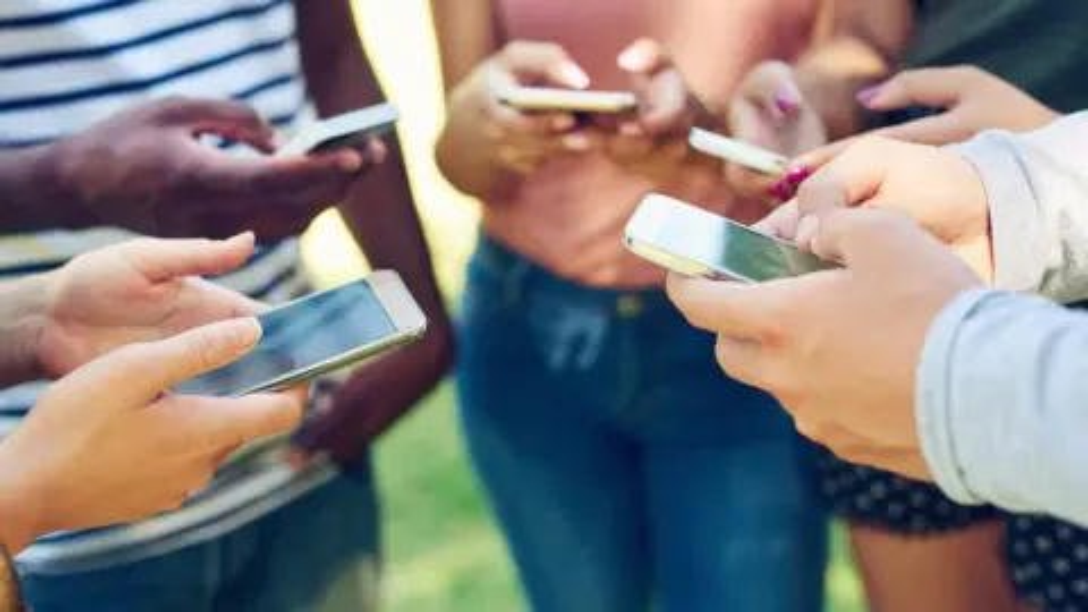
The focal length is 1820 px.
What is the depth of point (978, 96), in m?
0.950
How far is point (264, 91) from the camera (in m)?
0.961
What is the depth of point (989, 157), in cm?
84.8
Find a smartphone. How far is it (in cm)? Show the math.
Location: (320, 336)
Edge pixels: (175, 391), (413, 300)
Apparent span = √((413 − 175)² + (391 − 300)²) = 255 px
Real span ≈ 12.0 cm
Distance from the camera = focal length × real span ÷ apparent span = 1820 × 12.0 ÷ 255 = 85.6 cm
